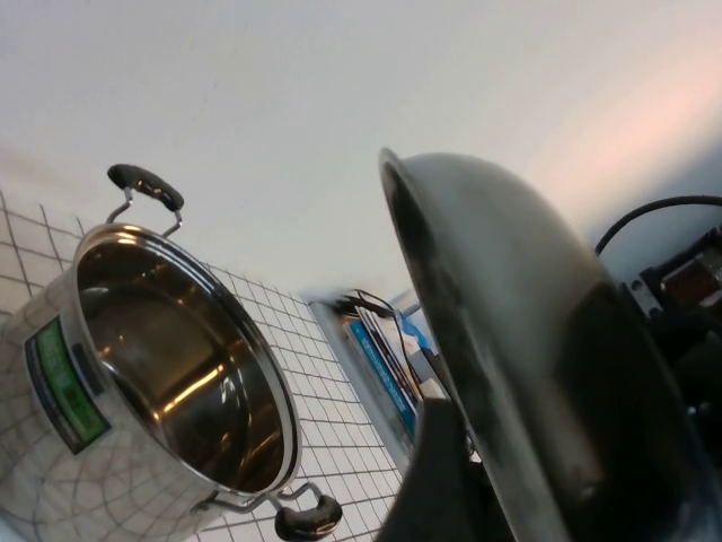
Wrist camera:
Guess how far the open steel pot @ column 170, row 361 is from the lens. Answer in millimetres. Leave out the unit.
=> 559
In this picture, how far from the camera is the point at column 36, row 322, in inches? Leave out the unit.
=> 16.3
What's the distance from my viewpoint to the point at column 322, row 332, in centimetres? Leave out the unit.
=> 118.5
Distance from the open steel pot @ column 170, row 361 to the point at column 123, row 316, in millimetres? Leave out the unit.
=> 52
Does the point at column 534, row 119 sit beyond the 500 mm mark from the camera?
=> yes
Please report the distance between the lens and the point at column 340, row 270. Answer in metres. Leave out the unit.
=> 1.119
